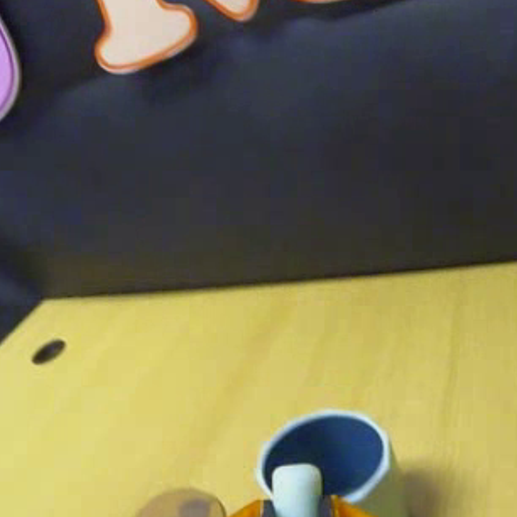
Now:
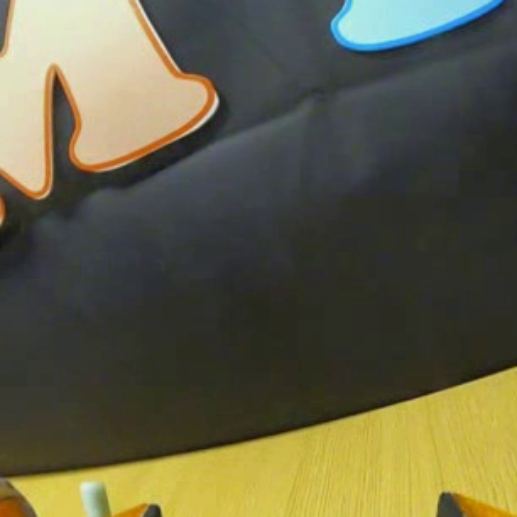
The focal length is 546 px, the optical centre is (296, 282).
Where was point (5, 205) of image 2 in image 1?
[199, 23]
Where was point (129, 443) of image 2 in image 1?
[276, 264]
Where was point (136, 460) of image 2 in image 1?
[280, 281]
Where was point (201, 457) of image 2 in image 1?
[350, 285]
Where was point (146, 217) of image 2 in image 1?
[350, 51]
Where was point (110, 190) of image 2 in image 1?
[317, 20]
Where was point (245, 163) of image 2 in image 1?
[463, 17]
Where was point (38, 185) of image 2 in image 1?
[240, 6]
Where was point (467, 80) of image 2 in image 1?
out of view
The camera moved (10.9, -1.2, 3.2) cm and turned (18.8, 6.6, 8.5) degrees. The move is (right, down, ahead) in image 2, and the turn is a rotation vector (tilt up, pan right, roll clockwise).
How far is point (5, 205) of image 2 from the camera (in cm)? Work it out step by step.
Same point in image 1: (199, 23)
Lens distortion: too large to triangulate
Depth ≈ 49.1 cm
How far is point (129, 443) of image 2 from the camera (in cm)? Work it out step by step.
Same point in image 1: (276, 264)
Lens distortion: too large to triangulate
Depth ≈ 55.5 cm
